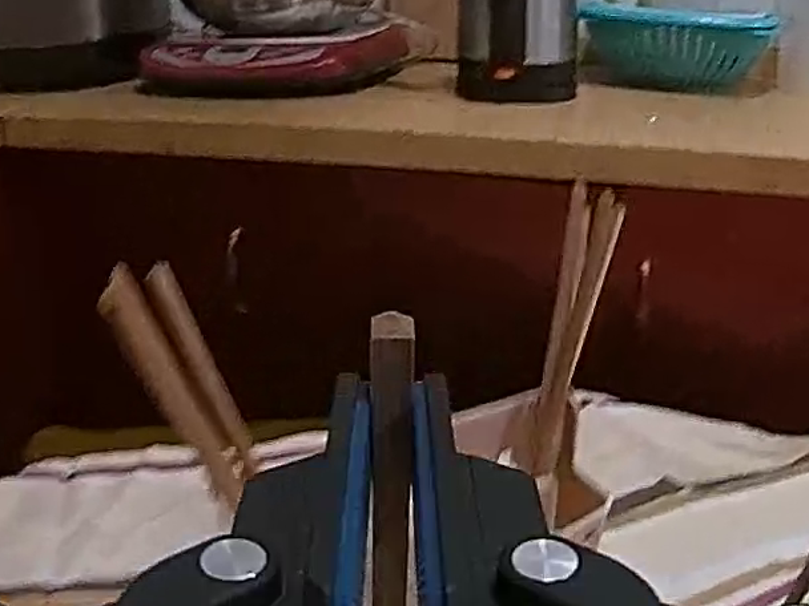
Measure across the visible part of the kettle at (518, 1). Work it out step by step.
Actual size ≈ 13.5 cm
Edges: (459, 0), (575, 3)
Apparent size = √((575 − 459)² + (3 − 0)²) = 116 px
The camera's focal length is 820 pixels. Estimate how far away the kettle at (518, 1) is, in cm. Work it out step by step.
Depth = focal length × actual size / apparent size = 820 × 13.5 / 116 = 95.4 cm
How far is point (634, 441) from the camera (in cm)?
62.7
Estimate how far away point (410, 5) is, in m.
1.268
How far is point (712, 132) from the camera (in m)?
0.810
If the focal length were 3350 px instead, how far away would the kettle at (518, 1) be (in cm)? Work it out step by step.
Depth = focal length × actual size / apparent size = 3350 × 13.5 / 116 = 389.9 cm
